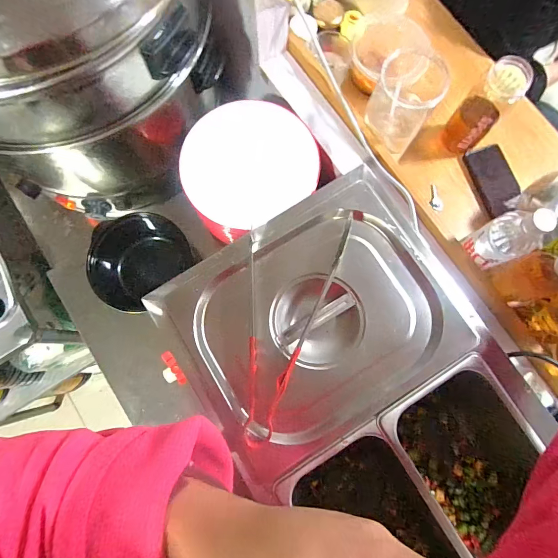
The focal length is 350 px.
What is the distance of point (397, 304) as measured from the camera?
456 millimetres

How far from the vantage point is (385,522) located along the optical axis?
0.519 m

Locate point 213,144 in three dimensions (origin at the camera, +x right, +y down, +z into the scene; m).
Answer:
(-0.107, -0.220, 0.566)

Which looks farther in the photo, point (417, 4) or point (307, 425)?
point (417, 4)

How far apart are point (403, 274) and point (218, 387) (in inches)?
11.02

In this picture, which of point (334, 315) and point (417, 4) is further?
point (417, 4)

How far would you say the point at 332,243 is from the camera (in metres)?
0.466

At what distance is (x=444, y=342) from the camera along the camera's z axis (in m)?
0.447

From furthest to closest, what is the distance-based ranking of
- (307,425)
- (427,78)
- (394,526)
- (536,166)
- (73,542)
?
(536,166) → (427,78) → (394,526) → (307,425) → (73,542)

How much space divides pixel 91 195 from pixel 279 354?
1.680ft

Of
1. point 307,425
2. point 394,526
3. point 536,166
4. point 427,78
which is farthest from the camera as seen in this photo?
point 536,166

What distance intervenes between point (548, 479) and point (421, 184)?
54.9 cm

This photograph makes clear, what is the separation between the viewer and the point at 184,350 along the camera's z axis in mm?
439

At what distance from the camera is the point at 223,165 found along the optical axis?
566mm

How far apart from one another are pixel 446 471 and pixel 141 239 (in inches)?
25.93

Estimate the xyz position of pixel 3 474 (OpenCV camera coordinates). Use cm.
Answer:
(-16.7, 11.8, 20.9)

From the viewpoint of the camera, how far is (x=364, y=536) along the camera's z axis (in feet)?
0.420

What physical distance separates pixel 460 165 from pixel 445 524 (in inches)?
23.82

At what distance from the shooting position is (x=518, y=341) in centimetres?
53.8

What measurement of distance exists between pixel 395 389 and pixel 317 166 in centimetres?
35.6

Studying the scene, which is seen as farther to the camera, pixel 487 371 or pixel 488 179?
pixel 488 179

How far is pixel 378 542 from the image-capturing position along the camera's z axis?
125mm

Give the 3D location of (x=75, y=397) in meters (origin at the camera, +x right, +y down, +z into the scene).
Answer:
(-0.824, 0.480, 1.398)
